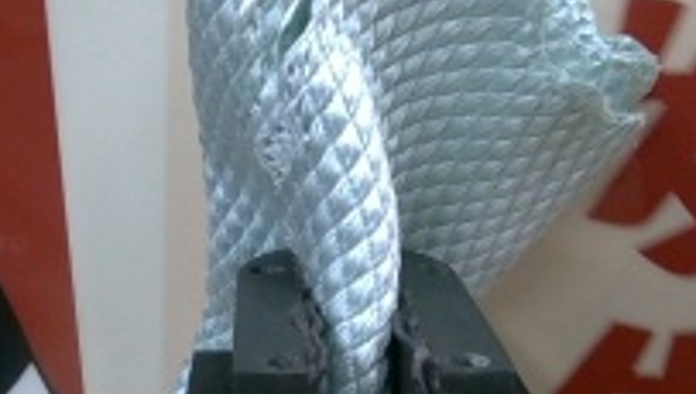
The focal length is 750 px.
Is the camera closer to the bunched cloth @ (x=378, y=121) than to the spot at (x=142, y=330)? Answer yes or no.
yes

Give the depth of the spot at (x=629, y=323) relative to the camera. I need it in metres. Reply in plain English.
The depth of the spot at (x=629, y=323) is 0.129 m.

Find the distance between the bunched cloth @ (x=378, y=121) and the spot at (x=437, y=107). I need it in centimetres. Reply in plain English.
Straight-line distance, the bunched cloth @ (x=378, y=121) to the spot at (x=437, y=107): 0.8 cm.

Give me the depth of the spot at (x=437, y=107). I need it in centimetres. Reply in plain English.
The spot at (x=437, y=107) is at a depth of 9.7 cm.

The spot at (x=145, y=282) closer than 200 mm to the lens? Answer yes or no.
yes

